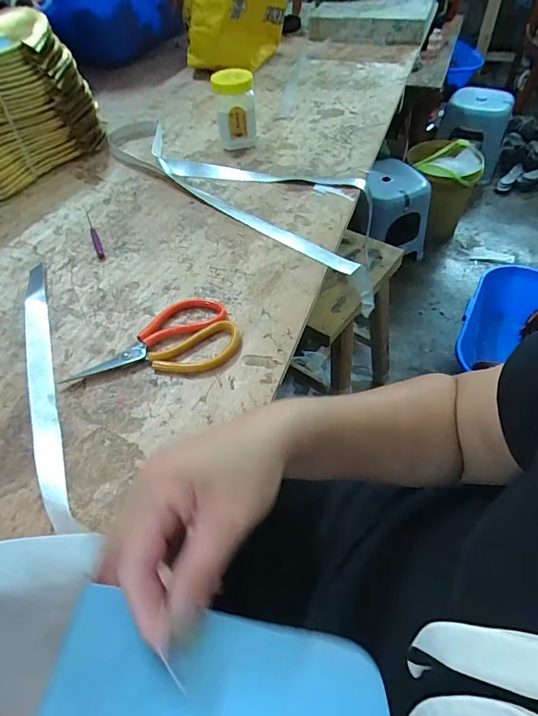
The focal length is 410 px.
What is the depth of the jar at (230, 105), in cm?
72.5
